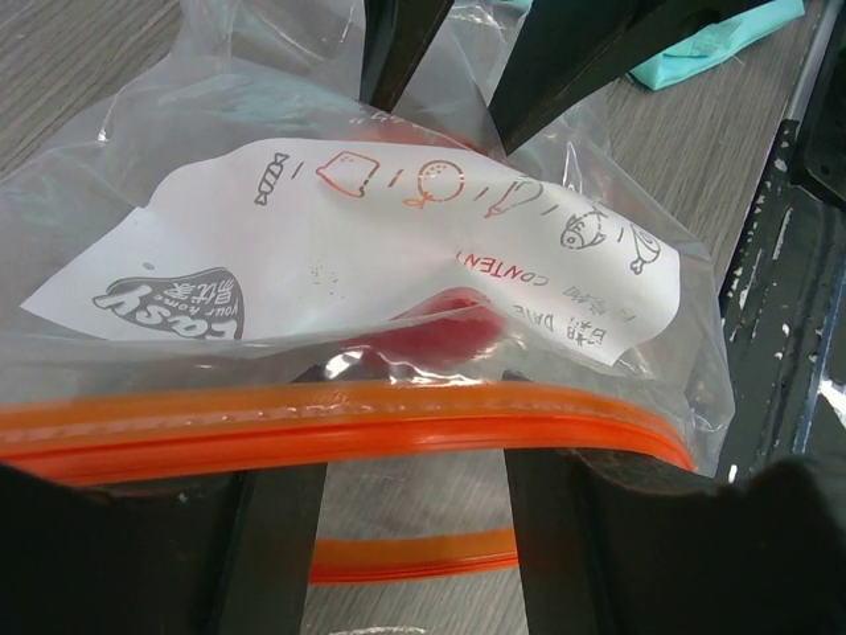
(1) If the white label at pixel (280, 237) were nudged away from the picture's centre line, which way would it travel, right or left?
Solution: Left
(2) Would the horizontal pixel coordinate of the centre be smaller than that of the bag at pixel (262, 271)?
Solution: No
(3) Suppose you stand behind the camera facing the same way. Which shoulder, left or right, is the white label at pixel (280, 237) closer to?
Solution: Left
